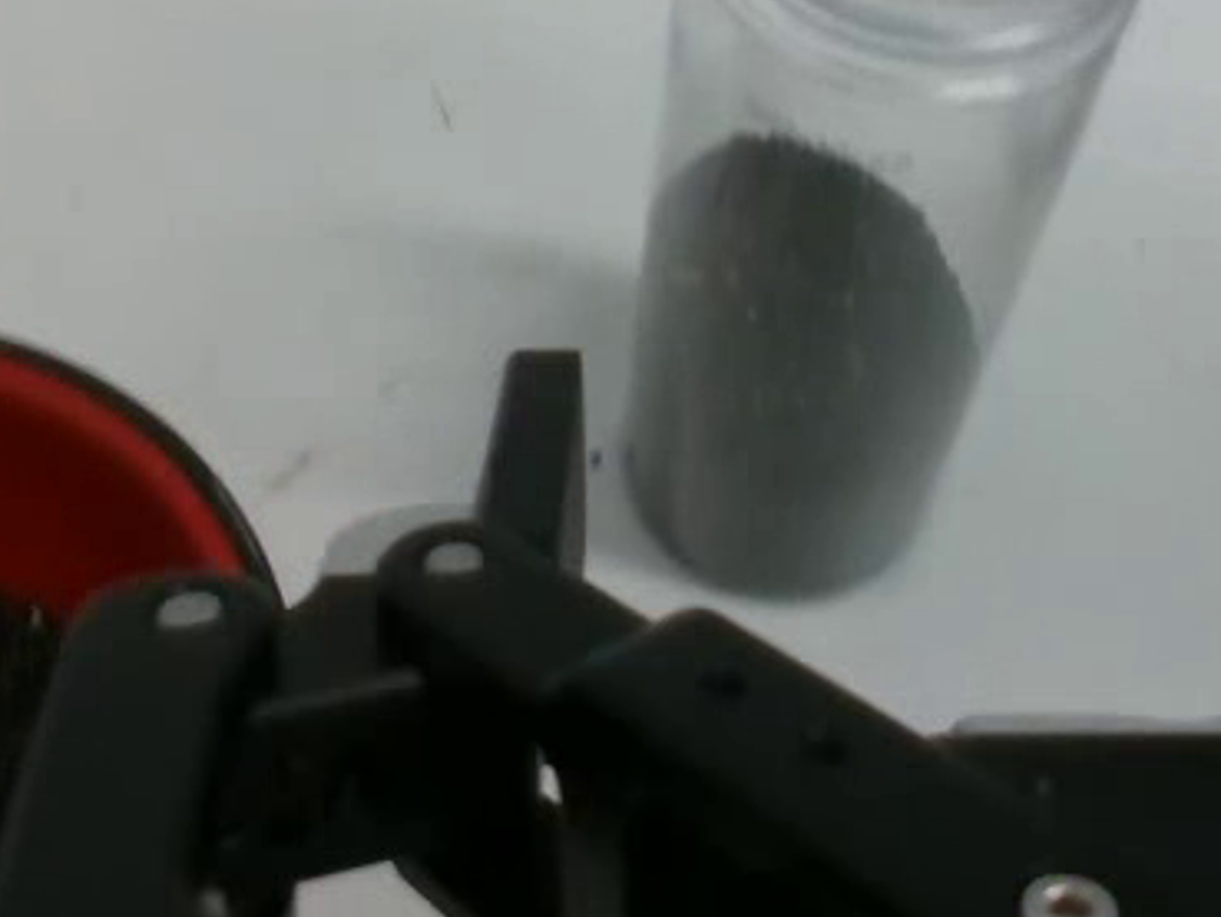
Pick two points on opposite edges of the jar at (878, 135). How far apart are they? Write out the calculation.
Actual span ≈ 6.0 cm
Edge pixels: (666, 95), (1063, 171)
Span in the image = sqrt((1063 - 666)^2 + (171 - 95)^2) = 404 px
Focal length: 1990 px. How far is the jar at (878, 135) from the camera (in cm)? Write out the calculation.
Distance = focal length * actual span / span in the image = 1990 * 6.0 / 404 = 29.6 cm
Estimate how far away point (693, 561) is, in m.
0.389
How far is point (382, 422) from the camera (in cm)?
40.4
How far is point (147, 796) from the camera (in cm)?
11.3
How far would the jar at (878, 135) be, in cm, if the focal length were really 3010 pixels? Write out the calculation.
Distance = focal length * actual span / span in the image = 3010 * 6.0 / 404 = 44.7 cm
